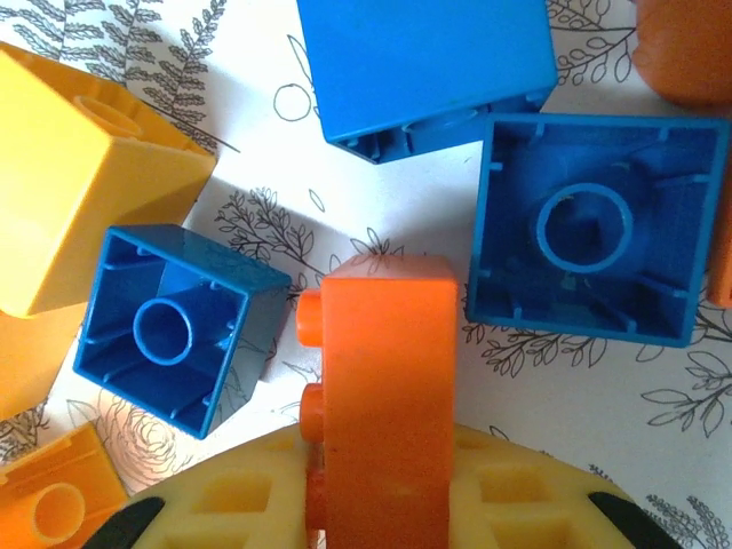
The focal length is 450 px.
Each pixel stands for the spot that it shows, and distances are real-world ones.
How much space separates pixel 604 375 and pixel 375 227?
0.180 ft

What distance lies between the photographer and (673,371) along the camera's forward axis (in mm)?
85

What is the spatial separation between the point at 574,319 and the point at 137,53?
109mm

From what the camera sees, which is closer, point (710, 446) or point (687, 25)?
point (687, 25)

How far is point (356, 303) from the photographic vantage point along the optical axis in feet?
0.21

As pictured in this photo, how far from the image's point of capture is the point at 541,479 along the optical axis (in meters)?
0.07

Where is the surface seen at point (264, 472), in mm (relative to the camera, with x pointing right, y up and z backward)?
(-17, -32, -71)

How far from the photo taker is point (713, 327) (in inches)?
3.25

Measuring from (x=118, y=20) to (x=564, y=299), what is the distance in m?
0.11

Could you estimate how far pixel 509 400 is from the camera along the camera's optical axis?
9.3cm

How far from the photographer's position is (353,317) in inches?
2.56

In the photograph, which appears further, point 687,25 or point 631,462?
point 631,462

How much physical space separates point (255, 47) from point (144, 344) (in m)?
0.07

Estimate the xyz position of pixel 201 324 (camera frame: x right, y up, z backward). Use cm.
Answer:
(-3.2, -1.0, -8.6)

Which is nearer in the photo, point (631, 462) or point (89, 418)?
point (631, 462)

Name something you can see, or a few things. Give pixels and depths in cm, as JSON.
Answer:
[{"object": "small red-orange studded plastic brick", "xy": [384, 378], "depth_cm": 6.6}, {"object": "yellow-orange brick", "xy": [80, 193], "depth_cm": 7.4}, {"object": "fern-printed bench", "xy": [595, 400], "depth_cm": 8.9}]

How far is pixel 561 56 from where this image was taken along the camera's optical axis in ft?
0.27

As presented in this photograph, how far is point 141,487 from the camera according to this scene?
11.9cm
